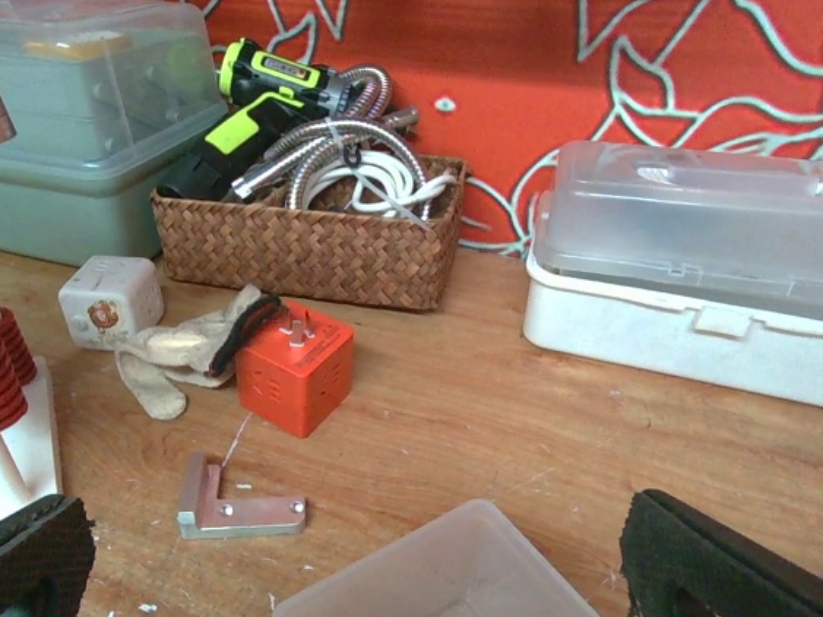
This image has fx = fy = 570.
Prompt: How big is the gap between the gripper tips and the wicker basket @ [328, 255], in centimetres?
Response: roughly 38.8 centimetres

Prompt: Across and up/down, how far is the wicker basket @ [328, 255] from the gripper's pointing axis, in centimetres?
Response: left 2.6 centimetres, down 8.9 centimetres

